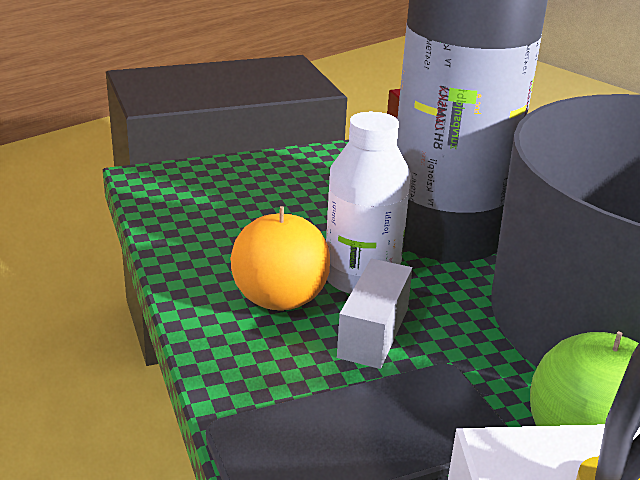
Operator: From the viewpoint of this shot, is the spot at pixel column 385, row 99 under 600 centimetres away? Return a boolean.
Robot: true
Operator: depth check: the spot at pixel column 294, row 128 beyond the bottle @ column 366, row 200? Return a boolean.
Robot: true
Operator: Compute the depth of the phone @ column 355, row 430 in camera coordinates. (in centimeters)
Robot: 44 centimetres
